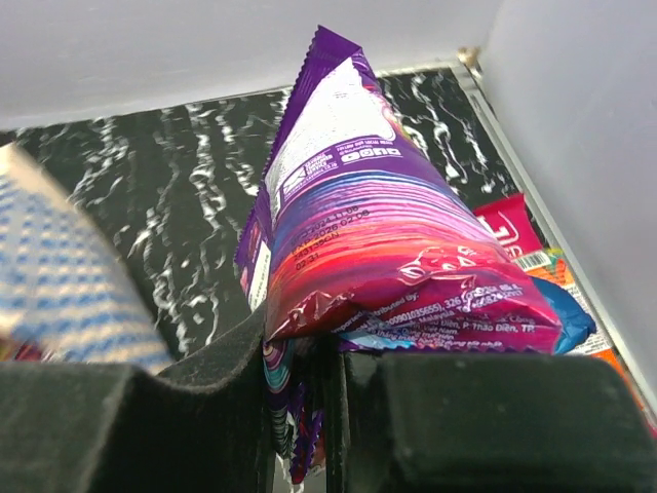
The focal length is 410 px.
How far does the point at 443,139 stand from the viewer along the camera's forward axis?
53.6 cm

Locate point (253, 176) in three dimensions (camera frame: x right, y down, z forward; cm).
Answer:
(-9.5, -9.2, 50.4)

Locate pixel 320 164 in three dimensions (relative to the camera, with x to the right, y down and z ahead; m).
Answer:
(-0.002, -0.025, 0.119)

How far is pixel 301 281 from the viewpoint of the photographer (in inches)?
3.40

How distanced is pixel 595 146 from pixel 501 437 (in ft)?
1.612

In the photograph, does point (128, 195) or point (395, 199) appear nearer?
point (395, 199)

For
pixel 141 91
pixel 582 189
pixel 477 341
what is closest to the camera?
pixel 477 341

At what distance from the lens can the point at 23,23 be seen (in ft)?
1.520

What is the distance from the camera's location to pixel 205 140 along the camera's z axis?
53.3 centimetres

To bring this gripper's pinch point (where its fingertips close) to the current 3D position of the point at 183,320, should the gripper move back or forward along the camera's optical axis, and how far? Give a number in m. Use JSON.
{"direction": "forward", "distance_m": 0.261}

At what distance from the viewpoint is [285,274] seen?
0.093 metres

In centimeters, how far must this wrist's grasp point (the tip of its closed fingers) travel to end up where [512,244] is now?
31.3

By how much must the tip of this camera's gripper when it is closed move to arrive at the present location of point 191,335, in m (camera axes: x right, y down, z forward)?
(-0.130, 0.068, 0.254)

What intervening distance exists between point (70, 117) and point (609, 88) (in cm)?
65.6

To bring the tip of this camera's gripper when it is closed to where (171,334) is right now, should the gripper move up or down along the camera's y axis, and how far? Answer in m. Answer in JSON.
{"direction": "down", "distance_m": 0.067}

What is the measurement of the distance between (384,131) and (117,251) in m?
0.413

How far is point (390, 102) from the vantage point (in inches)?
22.45

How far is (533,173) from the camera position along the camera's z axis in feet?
1.751

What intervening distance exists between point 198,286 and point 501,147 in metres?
0.430

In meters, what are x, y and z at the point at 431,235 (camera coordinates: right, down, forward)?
(0.022, -0.003, 0.087)

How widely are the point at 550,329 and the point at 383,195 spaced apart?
0.047 metres

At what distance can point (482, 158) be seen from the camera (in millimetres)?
520

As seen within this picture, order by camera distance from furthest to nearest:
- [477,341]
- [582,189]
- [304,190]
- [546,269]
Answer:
[582,189], [546,269], [304,190], [477,341]

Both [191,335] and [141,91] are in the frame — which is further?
[141,91]

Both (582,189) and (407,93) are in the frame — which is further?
(407,93)

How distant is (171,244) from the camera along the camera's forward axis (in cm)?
45.4

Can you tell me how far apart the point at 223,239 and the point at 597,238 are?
41.5 centimetres
